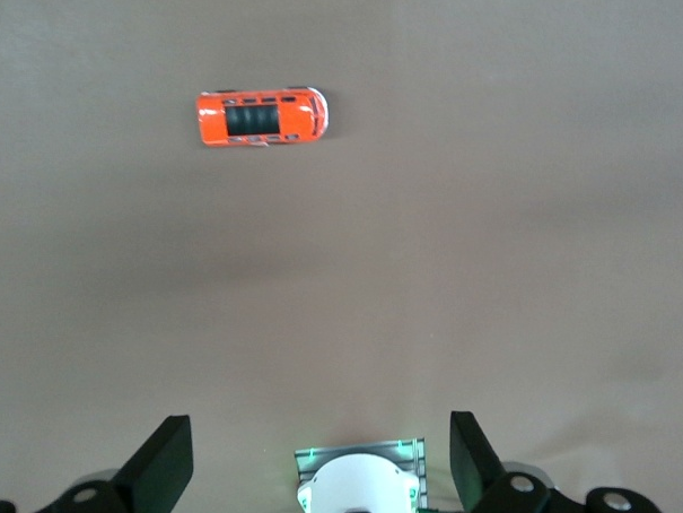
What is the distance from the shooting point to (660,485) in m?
0.70

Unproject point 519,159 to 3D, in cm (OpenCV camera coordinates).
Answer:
(19.5, -10.6, 47.3)

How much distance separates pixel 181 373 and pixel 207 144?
322mm

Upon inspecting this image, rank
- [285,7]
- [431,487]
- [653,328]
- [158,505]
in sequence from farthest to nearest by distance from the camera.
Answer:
[431,487], [653,328], [285,7], [158,505]

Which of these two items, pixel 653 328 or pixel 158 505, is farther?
pixel 653 328

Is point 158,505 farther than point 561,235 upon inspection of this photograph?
No

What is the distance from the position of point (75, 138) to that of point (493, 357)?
562mm

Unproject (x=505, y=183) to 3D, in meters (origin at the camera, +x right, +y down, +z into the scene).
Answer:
(0.183, -0.081, 0.484)

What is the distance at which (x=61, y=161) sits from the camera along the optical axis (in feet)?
1.53

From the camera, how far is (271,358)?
579 millimetres

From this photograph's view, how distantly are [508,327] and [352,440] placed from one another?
0.920 ft

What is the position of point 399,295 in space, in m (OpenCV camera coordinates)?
(0.072, 0.048, 0.542)

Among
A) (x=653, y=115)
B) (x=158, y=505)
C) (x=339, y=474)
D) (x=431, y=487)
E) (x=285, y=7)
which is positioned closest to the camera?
(x=158, y=505)

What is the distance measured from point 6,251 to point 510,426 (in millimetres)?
699

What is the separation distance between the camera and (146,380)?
1.935 feet

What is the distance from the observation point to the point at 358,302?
545 millimetres

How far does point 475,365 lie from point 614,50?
1.313ft

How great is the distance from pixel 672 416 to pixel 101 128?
0.85 metres

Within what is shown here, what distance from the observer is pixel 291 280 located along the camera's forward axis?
0.53m

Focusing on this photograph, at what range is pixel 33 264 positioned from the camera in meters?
0.52

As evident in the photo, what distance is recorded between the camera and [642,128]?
46.0 centimetres

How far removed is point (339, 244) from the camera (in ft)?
1.68
